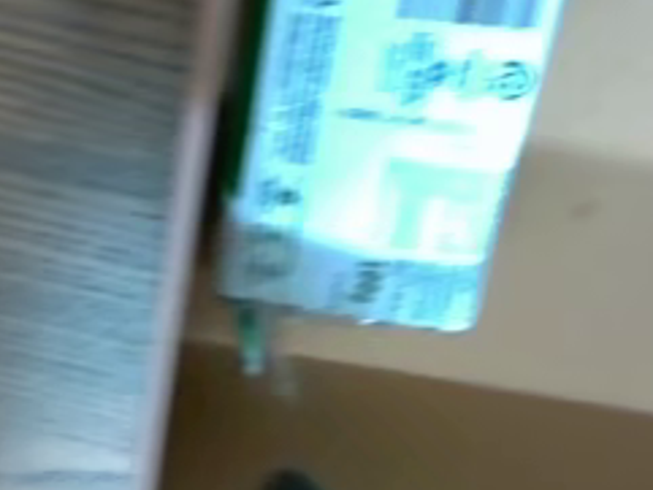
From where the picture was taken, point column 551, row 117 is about 20.8 cm away.
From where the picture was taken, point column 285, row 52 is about 16.0 cm away.
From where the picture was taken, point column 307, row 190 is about 17.4 cm away.
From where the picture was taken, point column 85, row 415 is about 24.2 cm away.
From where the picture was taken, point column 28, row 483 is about 25.3 cm away.
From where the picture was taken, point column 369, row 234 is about 18.0 cm away.
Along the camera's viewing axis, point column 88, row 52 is 19.3 cm out.
